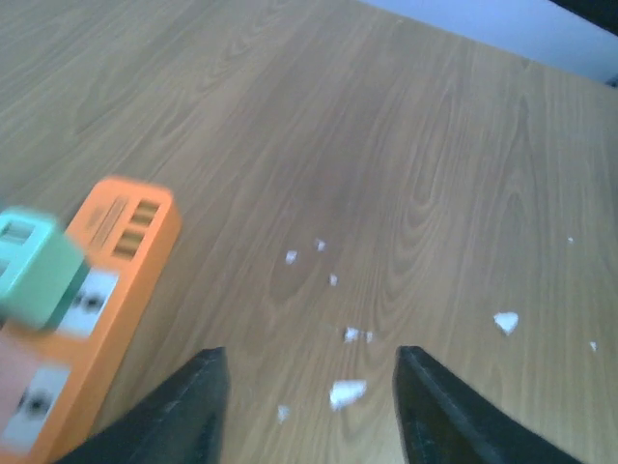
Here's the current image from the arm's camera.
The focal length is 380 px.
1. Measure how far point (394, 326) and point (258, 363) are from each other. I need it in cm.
8.8 centimeters
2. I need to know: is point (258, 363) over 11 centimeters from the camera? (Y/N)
Y
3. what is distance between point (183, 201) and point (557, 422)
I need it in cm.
27.4 centimeters
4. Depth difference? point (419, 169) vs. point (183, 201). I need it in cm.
4.7 centimeters
